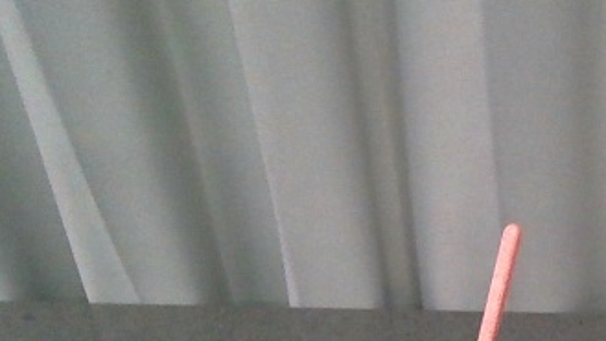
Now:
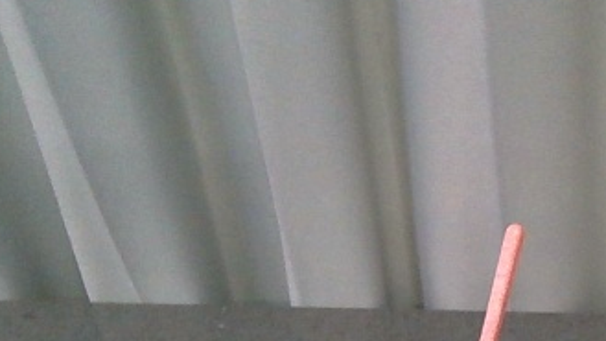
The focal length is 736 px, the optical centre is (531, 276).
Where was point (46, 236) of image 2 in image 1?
[45, 237]
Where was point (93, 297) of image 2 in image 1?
[91, 298]
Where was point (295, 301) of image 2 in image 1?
[294, 302]
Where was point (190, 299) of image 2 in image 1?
[189, 300]
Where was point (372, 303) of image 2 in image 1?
[371, 303]
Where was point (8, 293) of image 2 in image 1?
[7, 295]
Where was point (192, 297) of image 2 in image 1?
[191, 298]
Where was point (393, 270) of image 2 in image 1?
[392, 270]
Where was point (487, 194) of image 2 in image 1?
[485, 194]
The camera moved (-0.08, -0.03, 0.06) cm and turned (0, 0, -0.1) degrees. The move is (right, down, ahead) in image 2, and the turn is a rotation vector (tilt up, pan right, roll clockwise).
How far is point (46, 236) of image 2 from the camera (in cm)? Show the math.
Same point in image 1: (45, 237)
Lens distortion: small
Corrected for the turn = (45, 237) rotated by (0, 0, 0.1) degrees = (45, 236)
Disparity in x = 45 - 46 = -1 px, too small to triangulate
Depth ~ 68.1 cm
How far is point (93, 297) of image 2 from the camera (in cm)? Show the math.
Same point in image 1: (91, 298)
Lens distortion: small
Corrected for the turn = (91, 298) rotated by (0, 0, 0.1) degrees = (91, 297)
Disparity in x = 91 - 93 = -2 px, too small to triangulate
Depth ~ 68.5 cm
